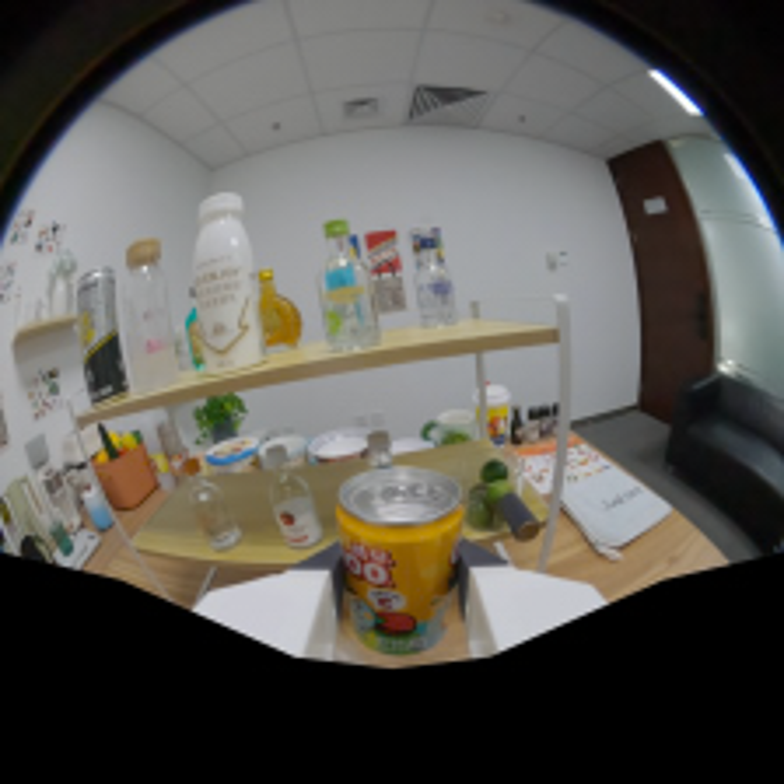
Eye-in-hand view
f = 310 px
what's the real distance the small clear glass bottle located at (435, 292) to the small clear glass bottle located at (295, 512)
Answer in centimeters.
24.7
